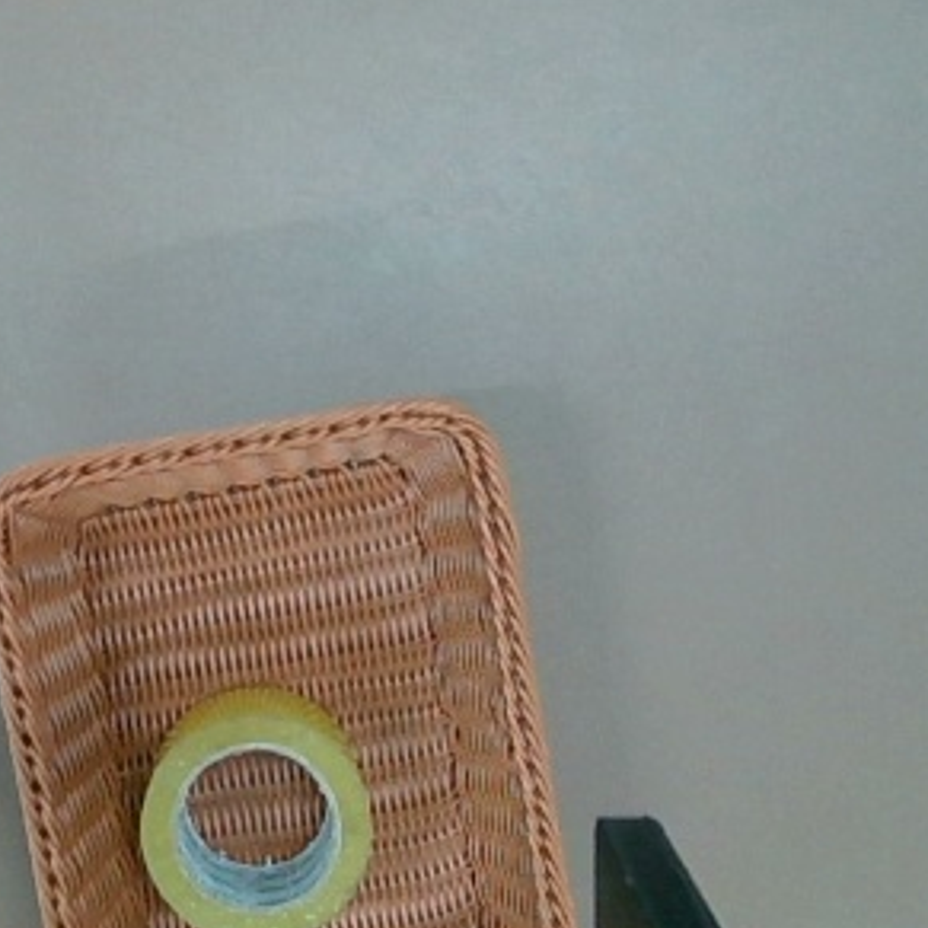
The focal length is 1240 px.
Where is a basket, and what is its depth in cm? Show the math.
Position in the image: (323, 556)
Opposite edges: (27, 824), (543, 740)
Size in pixels = √((543 − 27)² + (824 − 740)²) = 523 px
Actual size ≈ 24.4 cm
Distance = focal length × actual size / size in pixels = 1240 × 24.4 / 523 = 57.9 cm
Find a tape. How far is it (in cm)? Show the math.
Position in the image: (237, 900)
Opposite edges: (141, 816), (368, 816)
Size in pixels = 368 − 141 = 227 px
Actual size ≈ 10.7 cm
Distance = focal length × actual size / size in pixels = 1240 × 10.7 / 227 = 58.4 cm
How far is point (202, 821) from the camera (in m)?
0.629
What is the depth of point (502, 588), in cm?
56.4
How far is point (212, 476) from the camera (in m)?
0.603
